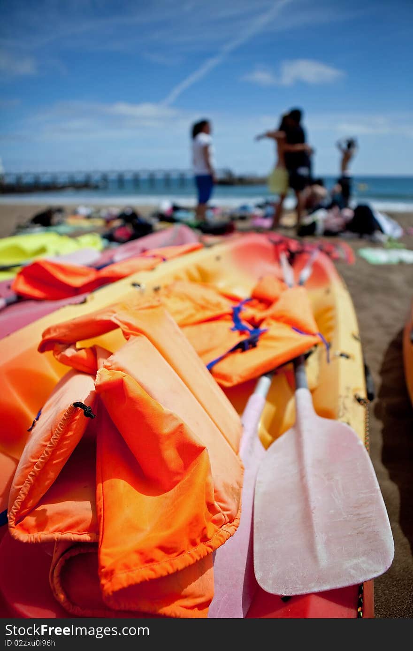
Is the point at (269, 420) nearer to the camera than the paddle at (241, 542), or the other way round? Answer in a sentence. Comparing the paddle at (241, 542) and the point at (269, 420), the smaller distance from the camera belongs to the paddle at (241, 542).
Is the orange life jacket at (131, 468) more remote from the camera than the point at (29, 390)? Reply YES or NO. NO
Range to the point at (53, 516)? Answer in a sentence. Looking through the camera, the point at (53, 516) is about 30.9 inches away.
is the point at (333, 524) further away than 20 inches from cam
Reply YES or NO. YES
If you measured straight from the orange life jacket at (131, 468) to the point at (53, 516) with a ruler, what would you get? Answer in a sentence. The straight-line distance between the orange life jacket at (131, 468) and the point at (53, 516) is 5.5 inches.
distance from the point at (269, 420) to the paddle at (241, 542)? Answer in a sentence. Going straight from the point at (269, 420) to the paddle at (241, 542) covers 15.3 inches.
